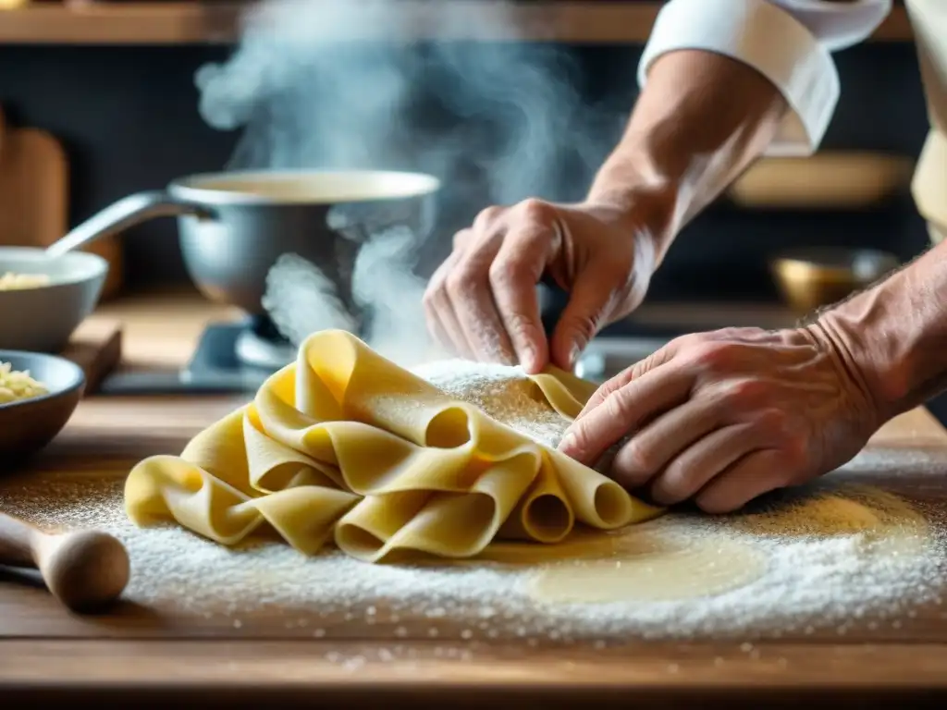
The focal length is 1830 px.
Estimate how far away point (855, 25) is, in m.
1.529
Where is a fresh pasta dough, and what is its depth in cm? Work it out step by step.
Location: (375, 467)
Opposite edges: (141, 463), (656, 508)
Size in pixels = sqrt((656 - 141)^2 + (508 - 463)^2) = 517 px
True size ≈ 32.6 cm
Distance = focal length * true size / size in pixels = 1830 * 32.6 / 517 = 115.4 cm
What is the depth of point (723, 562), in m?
1.105
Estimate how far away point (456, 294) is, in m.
1.340
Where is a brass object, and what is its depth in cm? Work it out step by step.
Location: (827, 275)
Opposite edges: (776, 284), (898, 262)
Size in pixels = sqrt((898 - 776)^2 + (284 - 262)^2) = 124 px
True size ≈ 12.9 cm
Distance = focal length * true size / size in pixels = 1830 * 12.9 / 124 = 190.4 cm
